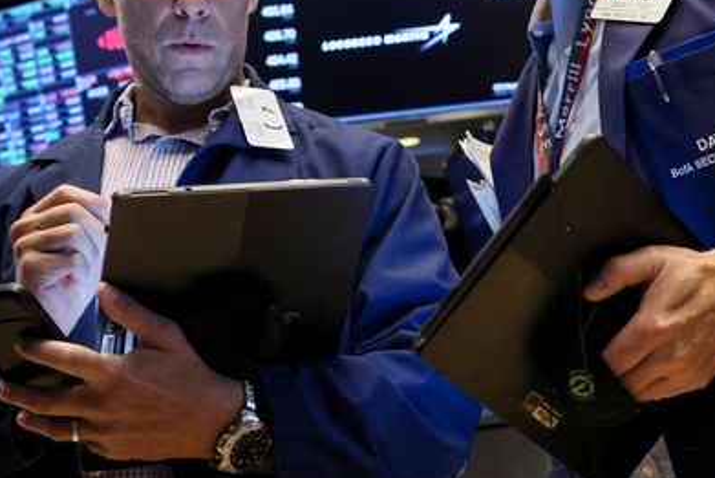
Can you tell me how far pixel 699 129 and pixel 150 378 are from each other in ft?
2.36

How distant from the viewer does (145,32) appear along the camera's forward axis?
1913 mm

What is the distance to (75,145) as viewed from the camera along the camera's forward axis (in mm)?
1962

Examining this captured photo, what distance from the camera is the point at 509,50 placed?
4079 mm

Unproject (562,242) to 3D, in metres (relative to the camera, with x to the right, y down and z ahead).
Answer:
(0.21, 0.00, 1.25)

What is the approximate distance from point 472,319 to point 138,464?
58cm

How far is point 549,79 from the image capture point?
1.87 m

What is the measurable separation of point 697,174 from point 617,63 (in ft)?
0.60

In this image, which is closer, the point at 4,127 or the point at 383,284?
the point at 383,284

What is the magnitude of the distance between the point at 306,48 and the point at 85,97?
842mm

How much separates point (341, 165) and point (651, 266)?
2.41 feet

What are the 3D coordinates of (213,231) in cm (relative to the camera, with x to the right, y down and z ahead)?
(-16, -1, 140)

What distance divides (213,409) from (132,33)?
0.71 metres

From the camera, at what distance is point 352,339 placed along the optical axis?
1725 mm

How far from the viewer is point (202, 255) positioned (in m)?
1.43

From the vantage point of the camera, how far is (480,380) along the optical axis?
137cm

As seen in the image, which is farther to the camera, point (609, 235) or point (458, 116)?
point (458, 116)

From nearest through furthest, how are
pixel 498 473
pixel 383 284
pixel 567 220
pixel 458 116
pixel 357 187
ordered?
1. pixel 567 220
2. pixel 357 187
3. pixel 383 284
4. pixel 498 473
5. pixel 458 116

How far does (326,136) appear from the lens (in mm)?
1948

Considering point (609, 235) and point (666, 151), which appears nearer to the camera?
point (609, 235)

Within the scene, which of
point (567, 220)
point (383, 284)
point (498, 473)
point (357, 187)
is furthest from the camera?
point (498, 473)

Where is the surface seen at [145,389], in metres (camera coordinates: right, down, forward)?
(-0.24, 0.17, 1.45)

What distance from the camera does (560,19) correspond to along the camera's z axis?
1823 millimetres
